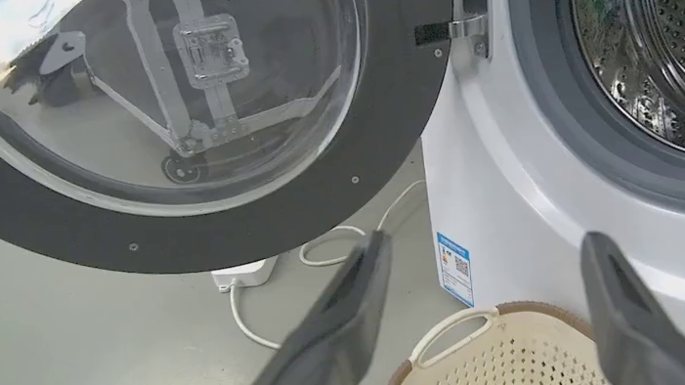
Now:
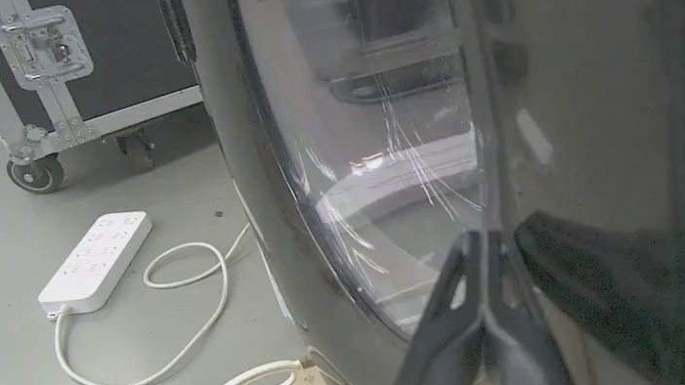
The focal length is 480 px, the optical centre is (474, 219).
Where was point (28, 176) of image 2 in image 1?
[180, 171]
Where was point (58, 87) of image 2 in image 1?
[220, 87]
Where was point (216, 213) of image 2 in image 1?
hidden
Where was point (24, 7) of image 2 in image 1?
[199, 14]
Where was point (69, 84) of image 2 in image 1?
[229, 85]
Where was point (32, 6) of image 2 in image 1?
[205, 13]
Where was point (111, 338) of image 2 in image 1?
[281, 307]
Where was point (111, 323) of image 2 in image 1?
[278, 295]
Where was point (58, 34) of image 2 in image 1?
[224, 39]
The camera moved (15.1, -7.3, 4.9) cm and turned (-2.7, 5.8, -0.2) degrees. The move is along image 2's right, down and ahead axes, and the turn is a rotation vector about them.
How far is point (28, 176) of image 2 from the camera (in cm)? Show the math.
In image 1: (180, 171)
Lens distortion: too large to triangulate
Depth: about 98.0 cm
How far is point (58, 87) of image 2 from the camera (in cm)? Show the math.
In image 1: (220, 87)
Lens distortion: too large to triangulate
Depth: about 84.8 cm
